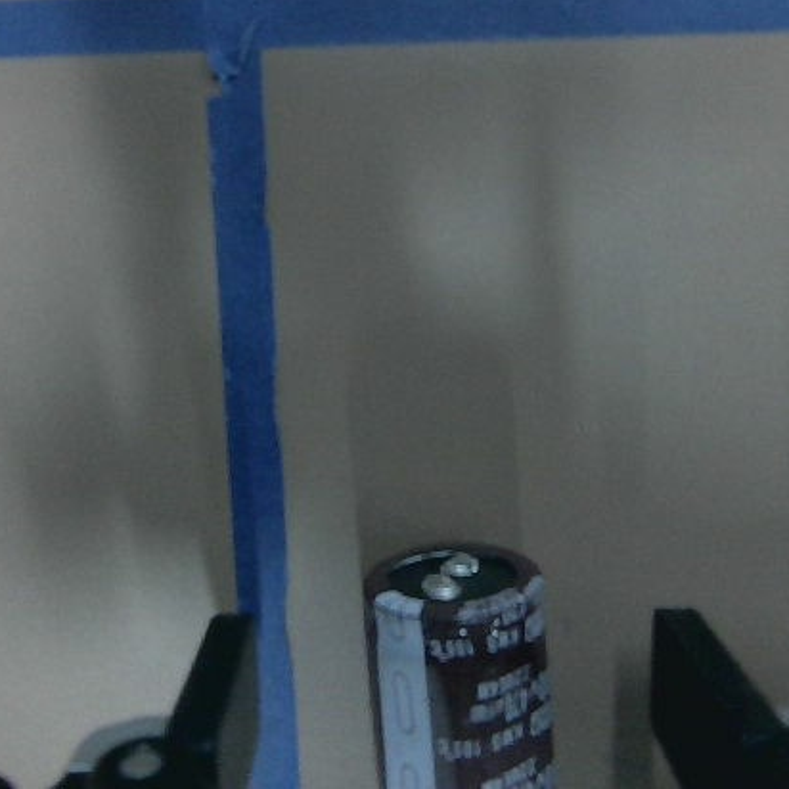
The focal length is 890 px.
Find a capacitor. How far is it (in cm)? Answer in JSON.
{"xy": [454, 608], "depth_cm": 13.8}
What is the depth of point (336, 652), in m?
0.167
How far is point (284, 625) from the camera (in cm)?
16.6
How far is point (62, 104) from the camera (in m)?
0.154
